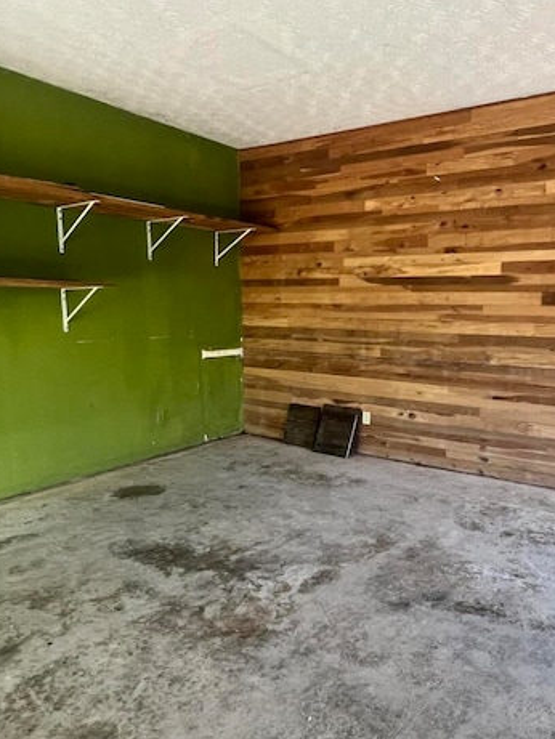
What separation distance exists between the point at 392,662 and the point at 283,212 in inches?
156

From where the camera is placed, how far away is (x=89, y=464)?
432 cm

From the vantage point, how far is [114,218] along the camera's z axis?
4396 mm

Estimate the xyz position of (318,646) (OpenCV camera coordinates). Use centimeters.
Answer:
(16, 105, 217)

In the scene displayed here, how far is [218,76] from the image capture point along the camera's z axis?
3.65 meters

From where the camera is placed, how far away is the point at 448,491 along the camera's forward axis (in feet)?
12.8

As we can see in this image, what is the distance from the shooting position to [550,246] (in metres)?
3.81

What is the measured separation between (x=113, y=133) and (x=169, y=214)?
0.75 m

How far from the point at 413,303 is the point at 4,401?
9.69 feet

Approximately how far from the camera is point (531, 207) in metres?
3.86

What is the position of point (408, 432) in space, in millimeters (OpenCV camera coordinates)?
(1065, 507, 4593)

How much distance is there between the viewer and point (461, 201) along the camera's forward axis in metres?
4.18

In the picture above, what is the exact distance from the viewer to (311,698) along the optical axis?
1885 millimetres

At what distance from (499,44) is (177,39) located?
5.56ft

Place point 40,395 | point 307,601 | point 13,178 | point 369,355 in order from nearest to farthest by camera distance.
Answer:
1. point 307,601
2. point 13,178
3. point 40,395
4. point 369,355

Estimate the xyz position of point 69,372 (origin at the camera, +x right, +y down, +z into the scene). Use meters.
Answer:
(-1.42, 0.03, 4.16)

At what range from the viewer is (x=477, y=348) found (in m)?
4.19

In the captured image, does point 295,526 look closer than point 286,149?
Yes

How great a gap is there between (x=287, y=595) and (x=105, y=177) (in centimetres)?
320

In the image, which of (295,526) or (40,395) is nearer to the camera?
(295,526)

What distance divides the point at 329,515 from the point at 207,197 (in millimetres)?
3004

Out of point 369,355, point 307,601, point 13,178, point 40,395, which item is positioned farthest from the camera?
point 369,355
